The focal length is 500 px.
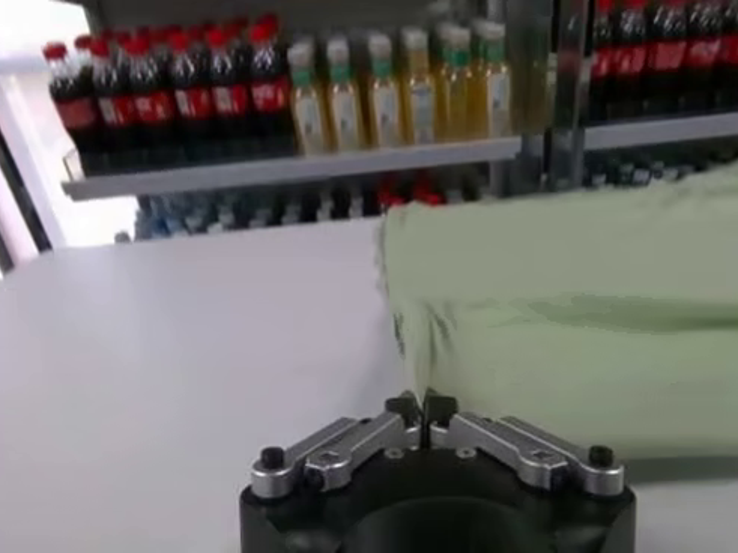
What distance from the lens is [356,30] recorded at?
3.859 ft

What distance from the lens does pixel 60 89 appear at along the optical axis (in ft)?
3.018

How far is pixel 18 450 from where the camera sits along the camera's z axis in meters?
0.258

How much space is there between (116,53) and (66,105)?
13.2 centimetres

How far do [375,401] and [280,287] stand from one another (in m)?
0.147

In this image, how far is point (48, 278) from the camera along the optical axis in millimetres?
430

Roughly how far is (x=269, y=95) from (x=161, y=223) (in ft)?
1.459

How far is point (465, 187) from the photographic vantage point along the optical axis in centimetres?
119.3

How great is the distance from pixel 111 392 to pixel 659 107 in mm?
1073

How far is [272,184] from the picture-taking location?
1.244 m

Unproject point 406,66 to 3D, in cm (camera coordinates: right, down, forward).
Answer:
(7.2, -39.2, 93.1)

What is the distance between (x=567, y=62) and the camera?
0.808 m

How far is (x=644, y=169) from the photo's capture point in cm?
111.5

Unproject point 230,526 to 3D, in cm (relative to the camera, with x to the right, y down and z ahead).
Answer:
(-5.8, 10.5, 20.7)

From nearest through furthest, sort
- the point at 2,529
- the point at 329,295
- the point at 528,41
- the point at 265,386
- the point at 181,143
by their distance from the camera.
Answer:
the point at 2,529
the point at 265,386
the point at 329,295
the point at 528,41
the point at 181,143

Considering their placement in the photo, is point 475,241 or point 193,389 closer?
point 193,389

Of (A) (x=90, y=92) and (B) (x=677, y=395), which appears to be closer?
(B) (x=677, y=395)

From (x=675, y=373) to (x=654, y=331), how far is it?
0.040m

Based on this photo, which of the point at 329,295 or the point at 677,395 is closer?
the point at 677,395

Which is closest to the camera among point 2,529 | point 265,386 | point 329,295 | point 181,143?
point 2,529

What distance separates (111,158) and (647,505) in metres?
1.051

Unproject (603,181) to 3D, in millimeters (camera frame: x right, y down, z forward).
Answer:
(542, -220, 1123)

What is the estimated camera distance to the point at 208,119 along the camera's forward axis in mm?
949
